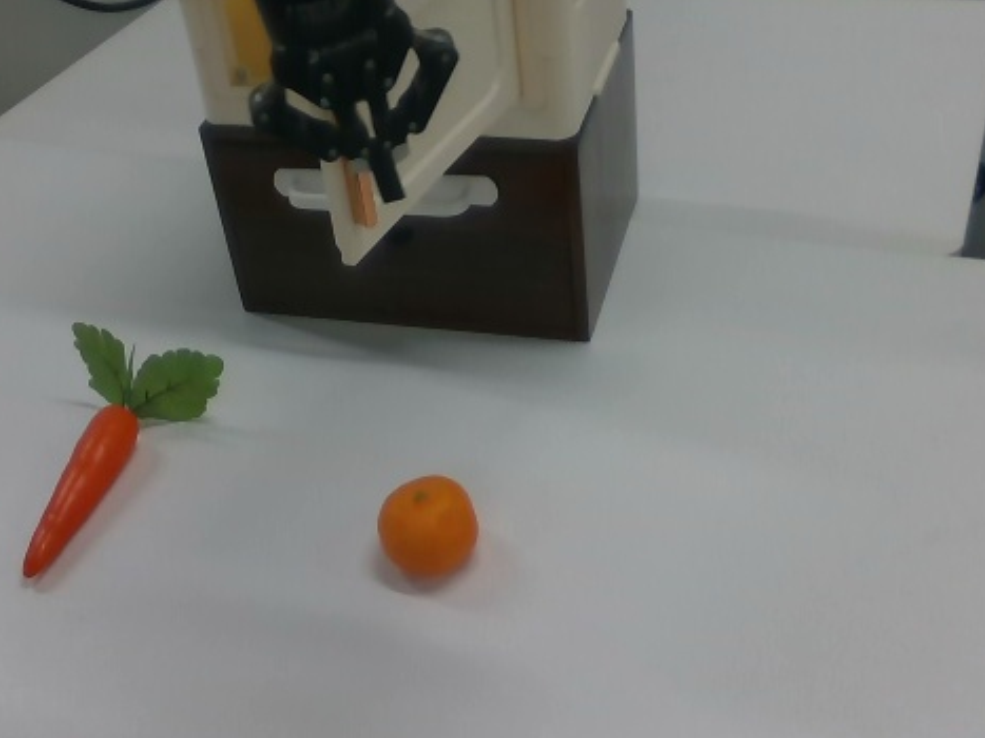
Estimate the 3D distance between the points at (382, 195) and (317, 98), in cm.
8.0
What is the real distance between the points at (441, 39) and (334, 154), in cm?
9.3
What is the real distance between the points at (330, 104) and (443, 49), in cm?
7.2
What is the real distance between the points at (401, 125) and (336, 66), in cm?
5.9
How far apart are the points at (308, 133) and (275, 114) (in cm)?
2.4
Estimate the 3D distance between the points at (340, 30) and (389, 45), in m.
0.046
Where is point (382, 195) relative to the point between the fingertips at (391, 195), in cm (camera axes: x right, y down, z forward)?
-0.5, 0.1, -1.4
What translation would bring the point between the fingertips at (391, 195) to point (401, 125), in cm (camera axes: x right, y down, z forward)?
0.7, -4.0, -3.6
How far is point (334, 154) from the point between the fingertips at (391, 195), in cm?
5.6
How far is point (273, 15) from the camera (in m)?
0.688
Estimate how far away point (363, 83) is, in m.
0.735
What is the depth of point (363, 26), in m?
0.689
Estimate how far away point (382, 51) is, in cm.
72.5
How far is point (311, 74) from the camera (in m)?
0.726
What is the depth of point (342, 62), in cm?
72.5
